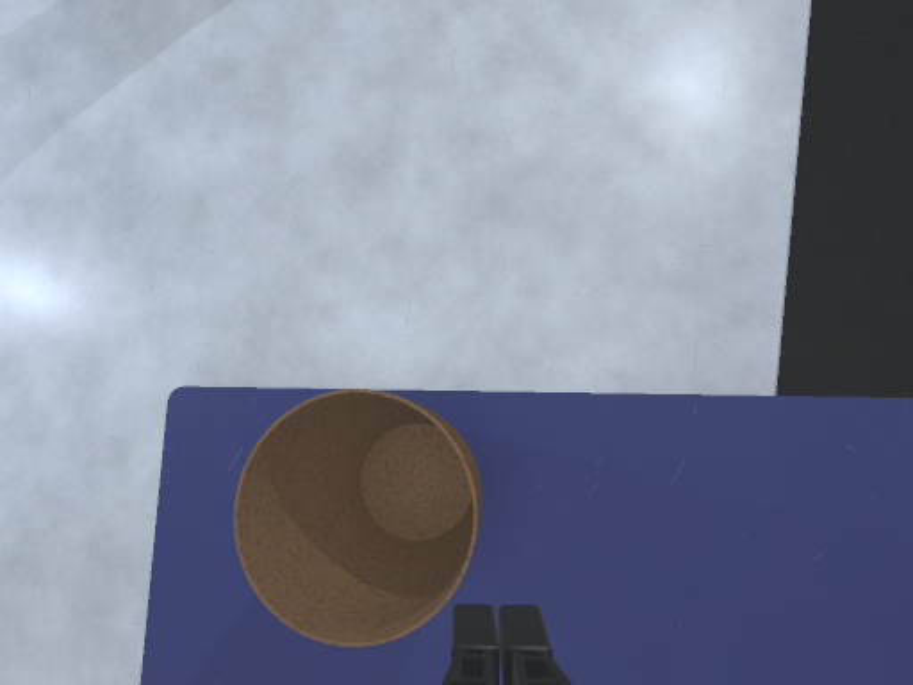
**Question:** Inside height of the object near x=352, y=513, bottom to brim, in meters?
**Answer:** 0.130

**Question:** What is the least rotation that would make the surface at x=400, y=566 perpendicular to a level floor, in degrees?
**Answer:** 6

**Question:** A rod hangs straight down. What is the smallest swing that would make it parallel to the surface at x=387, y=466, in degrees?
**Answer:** 90

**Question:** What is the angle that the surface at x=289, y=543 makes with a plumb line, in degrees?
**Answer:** 3

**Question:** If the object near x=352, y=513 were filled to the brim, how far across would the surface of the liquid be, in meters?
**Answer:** 0.085

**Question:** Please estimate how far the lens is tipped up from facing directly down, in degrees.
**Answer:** 10

